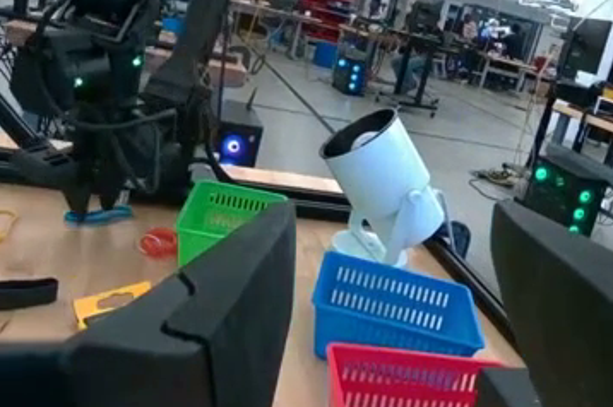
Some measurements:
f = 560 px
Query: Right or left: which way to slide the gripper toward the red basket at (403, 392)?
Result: right
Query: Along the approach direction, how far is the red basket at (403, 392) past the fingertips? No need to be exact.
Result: approximately 239 millimeters
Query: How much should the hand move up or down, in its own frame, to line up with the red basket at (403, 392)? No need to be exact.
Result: down by 289 millimeters
